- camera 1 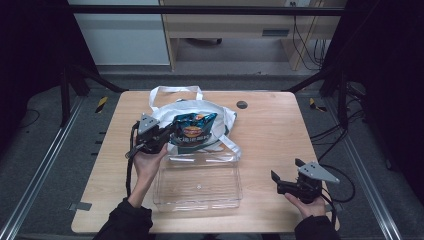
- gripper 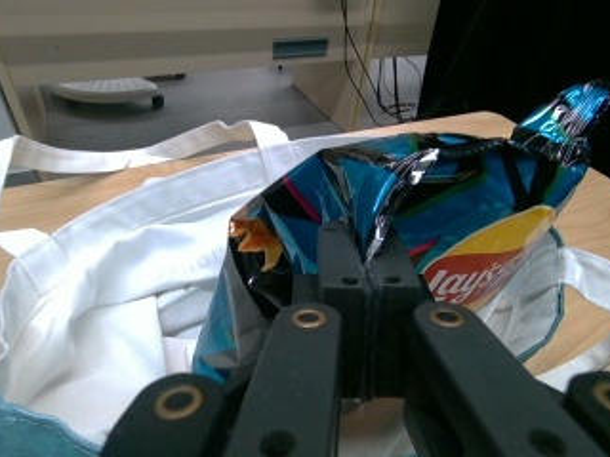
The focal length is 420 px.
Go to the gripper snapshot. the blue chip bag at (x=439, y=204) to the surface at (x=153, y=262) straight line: 22.0 centimeters
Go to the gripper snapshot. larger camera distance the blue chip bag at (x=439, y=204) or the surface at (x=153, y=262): The surface at (x=153, y=262)
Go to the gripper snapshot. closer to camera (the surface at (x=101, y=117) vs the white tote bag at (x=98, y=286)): The white tote bag at (x=98, y=286)
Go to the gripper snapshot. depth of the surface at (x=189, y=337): 27.6 centimeters
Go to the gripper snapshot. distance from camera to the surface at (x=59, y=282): 23.2 centimeters
